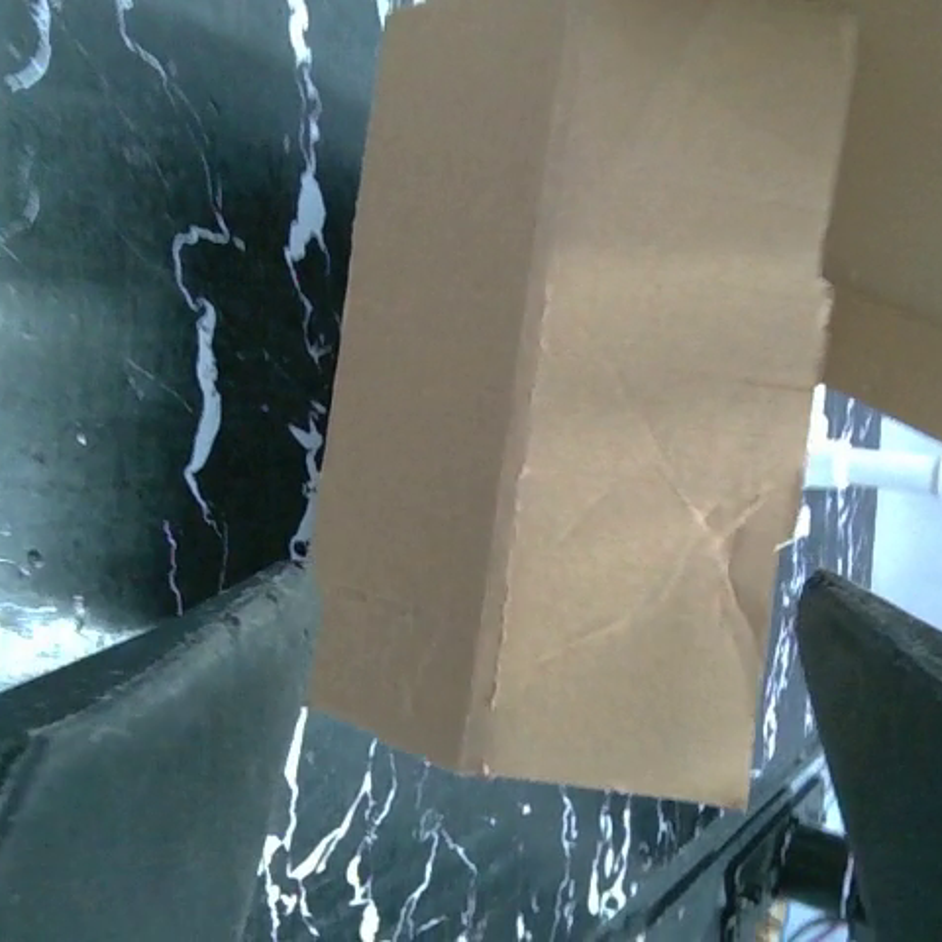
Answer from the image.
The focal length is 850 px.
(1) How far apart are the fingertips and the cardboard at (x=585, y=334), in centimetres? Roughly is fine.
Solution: 5cm.
